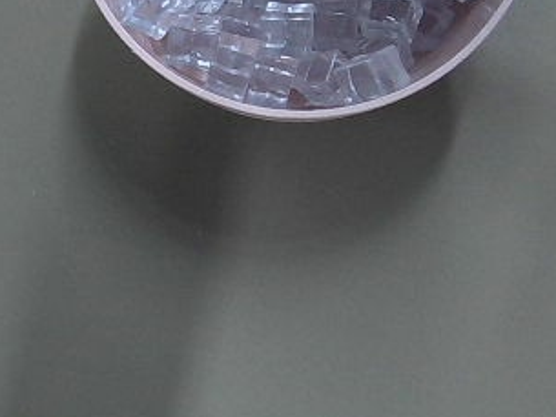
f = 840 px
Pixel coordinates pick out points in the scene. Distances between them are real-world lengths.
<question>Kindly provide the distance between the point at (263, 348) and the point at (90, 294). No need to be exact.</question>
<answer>9 centimetres</answer>
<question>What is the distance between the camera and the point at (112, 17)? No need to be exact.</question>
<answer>35 centimetres</answer>
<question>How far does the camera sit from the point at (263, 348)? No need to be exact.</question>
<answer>42 centimetres</answer>
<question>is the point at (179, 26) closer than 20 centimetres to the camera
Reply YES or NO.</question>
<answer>NO</answer>
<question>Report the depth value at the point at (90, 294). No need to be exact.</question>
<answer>42 centimetres</answer>
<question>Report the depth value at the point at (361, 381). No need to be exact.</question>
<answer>42 centimetres</answer>
